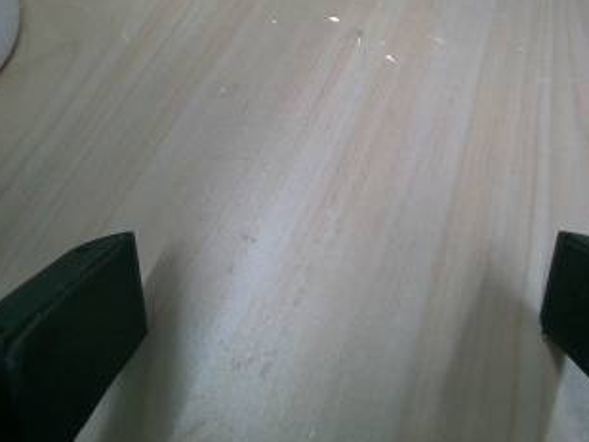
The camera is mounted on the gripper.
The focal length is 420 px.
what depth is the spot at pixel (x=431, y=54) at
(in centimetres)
13.6
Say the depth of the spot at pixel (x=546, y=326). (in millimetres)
93
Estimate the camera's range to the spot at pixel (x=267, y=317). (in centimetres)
9.7
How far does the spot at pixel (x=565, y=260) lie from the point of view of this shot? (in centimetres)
7.7
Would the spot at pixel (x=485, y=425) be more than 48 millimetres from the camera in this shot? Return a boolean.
True
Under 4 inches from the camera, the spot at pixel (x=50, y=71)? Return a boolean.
False
